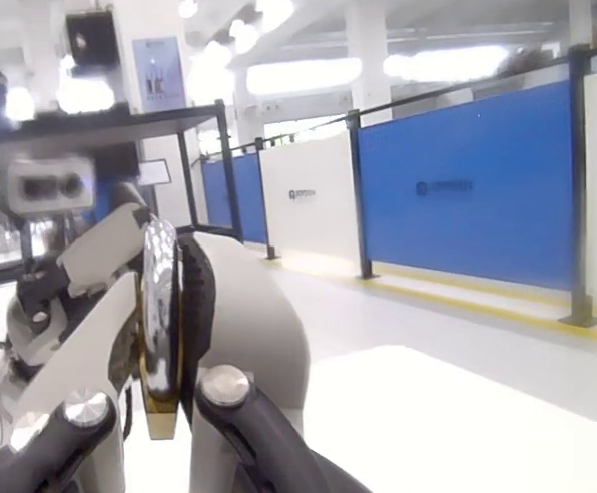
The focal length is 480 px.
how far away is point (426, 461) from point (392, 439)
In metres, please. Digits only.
0.047

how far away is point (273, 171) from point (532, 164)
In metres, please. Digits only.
2.209

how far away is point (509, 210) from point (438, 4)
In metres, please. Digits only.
5.477

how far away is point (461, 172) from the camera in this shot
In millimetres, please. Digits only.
2812

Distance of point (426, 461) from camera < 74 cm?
Yep.

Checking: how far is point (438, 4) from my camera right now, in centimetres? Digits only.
711.5

